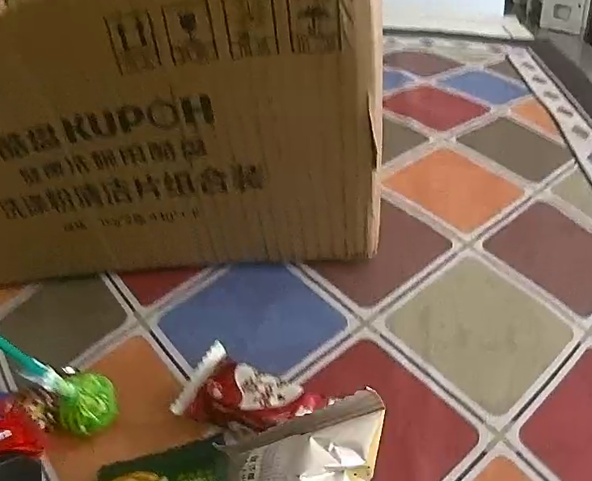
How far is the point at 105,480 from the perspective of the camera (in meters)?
0.16

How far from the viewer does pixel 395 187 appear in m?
0.29

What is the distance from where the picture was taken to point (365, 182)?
20.5 cm

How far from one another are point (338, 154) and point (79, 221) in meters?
0.12

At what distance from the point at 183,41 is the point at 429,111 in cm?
23.8

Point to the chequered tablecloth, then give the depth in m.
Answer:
(473,326), 0.206 m

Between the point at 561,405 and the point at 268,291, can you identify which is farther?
the point at 268,291

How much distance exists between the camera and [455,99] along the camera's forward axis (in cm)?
37.8

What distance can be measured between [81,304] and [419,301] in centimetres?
16.9

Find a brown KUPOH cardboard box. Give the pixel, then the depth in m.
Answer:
(173, 132), 0.192 m

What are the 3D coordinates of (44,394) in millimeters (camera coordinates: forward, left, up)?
(184, 107, -59)

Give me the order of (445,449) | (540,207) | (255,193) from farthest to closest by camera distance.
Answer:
(540,207) > (255,193) > (445,449)

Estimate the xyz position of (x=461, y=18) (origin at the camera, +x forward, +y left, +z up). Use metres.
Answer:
(0.581, -0.203, 0.301)

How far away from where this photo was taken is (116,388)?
200mm

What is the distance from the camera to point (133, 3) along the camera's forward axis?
15.6 cm

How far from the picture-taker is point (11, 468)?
116mm

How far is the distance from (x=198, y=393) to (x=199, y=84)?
116 mm

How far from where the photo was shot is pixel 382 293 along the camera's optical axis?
22.6cm

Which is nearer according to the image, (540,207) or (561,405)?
(561,405)
